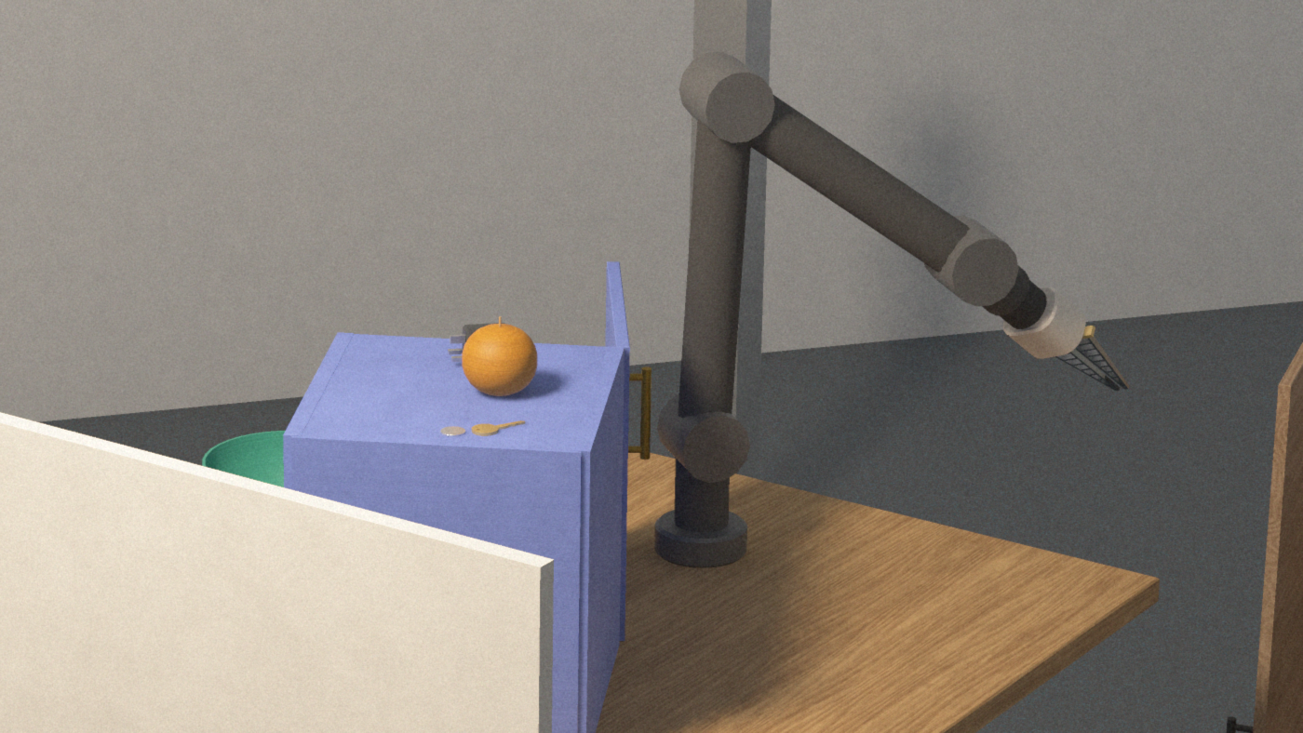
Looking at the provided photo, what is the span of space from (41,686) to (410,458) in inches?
16.86

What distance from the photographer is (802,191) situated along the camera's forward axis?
749.9 cm

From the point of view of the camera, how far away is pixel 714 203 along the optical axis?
441.5 centimetres

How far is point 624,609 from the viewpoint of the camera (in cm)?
432.2

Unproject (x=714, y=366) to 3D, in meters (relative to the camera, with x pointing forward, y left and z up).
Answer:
(4.475, -0.068, -0.001)

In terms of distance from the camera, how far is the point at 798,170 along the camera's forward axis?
442.3 centimetres

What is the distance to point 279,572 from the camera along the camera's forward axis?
3.565 meters

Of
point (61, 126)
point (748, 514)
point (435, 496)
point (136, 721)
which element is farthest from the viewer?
point (61, 126)

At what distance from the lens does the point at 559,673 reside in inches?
158.08

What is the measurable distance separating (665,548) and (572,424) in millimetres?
559

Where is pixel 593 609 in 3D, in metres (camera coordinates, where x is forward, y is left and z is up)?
(4.044, 0.057, -0.238)

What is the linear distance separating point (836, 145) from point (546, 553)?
0.682 meters

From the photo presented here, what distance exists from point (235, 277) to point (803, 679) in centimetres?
311.2

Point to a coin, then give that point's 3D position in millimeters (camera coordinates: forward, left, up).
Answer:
(452,431), at (3979, 191, -62)

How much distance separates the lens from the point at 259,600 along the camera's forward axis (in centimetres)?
358.8

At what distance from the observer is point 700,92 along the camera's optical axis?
4.376 meters

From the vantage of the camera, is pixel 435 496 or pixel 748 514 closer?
pixel 435 496
